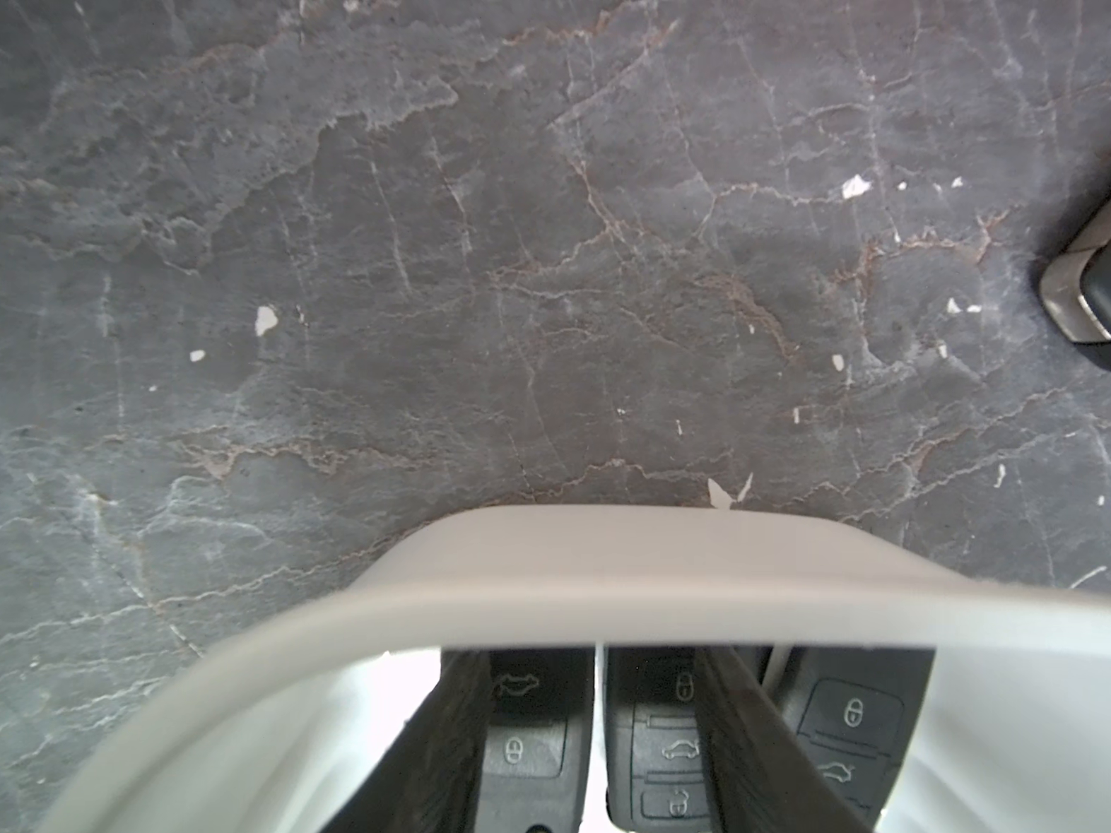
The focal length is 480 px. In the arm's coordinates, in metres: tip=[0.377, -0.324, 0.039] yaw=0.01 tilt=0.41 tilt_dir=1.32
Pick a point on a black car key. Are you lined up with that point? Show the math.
Black car key: pixel (533, 772)
Spot straight below the gripper: (591, 674)
Offset right in the image ≈ -0.012 m
Offset up in the image ≈ -0.017 m
Image right, in the arm's axes = (cos(yaw), sin(yaw)) = (cos(0.01), sin(0.01)) = (1.000, 0.010)
Image up, in the arm's axes = (-sin(yaw), cos(yaw)) = (-0.010, 1.000)
Move = offset right × image right + offset up × image up = -0.012 × (1.000, 0.010) + (-0.017) × (-0.010, 1.000) = (-0.012, -0.017) m
Target = tip + move = (0.377, -0.324) + (-0.012, -0.017) = (0.365, -0.341) m
Distance to move = √((-0.012)² + (-0.017)²) = 0.021 m
Lined up (within 0.02 m)? 0.021 ≥ 0.02, so no
